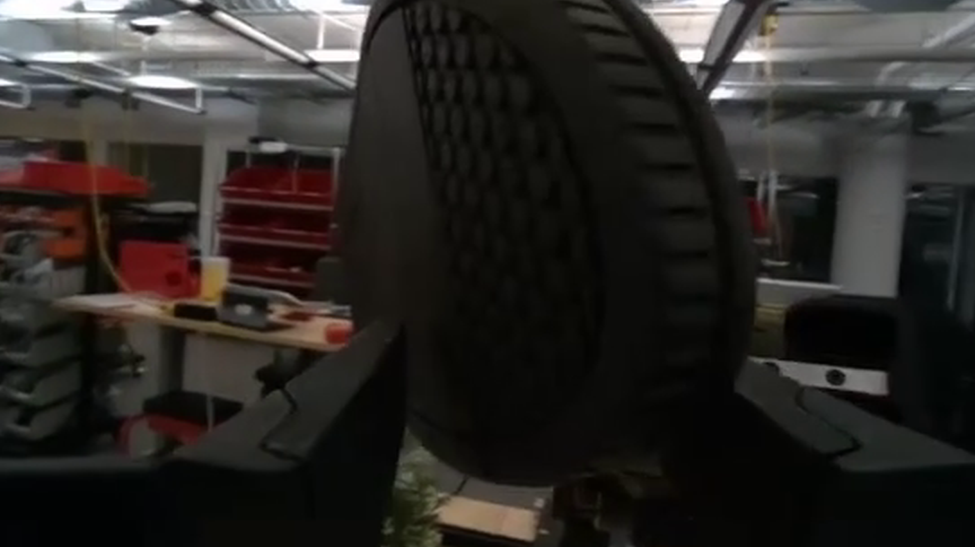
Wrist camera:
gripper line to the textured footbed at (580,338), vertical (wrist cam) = up by 1.6 centimeters
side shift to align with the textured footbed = right by 0.5 centimeters
